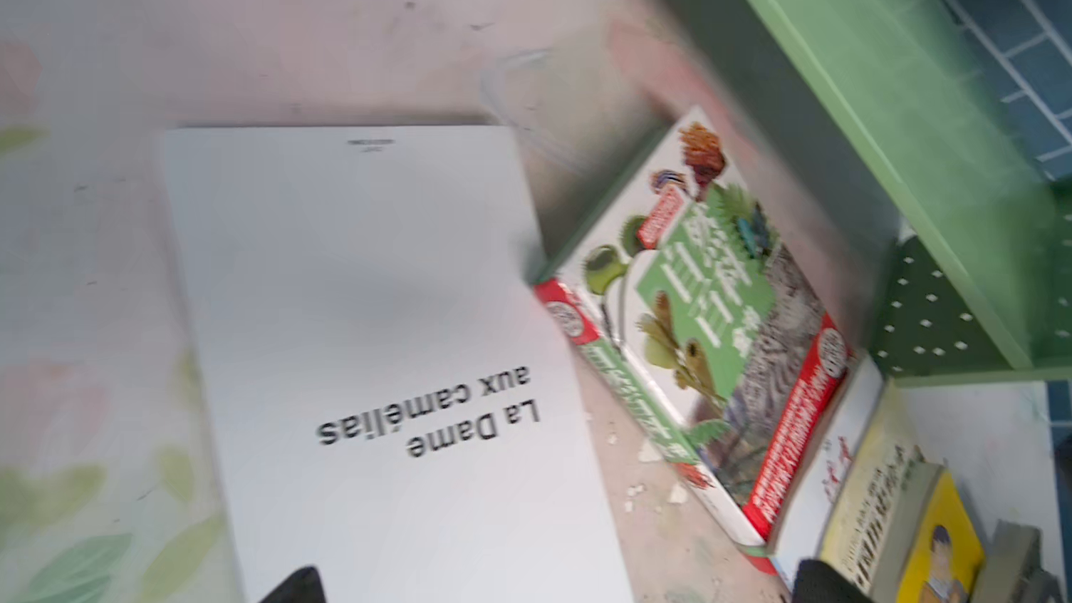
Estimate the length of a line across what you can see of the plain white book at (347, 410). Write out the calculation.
Real size ≈ 18.8 cm
Opposite edges: (213, 437), (572, 366)
Size in the image = √((572 − 213)² + (437 − 366)²) = 366 px
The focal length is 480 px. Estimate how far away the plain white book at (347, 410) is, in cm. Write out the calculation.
Distance = focal length × real size / size in the image = 480 × 18.8 / 366 = 24.7 cm
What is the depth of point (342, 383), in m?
0.243
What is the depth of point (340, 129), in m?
0.265
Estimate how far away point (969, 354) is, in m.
0.385
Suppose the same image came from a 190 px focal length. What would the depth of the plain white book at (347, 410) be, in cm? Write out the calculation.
Distance = focal length × real size / size in the image = 190 × 18.8 / 366 = 9.8 cm
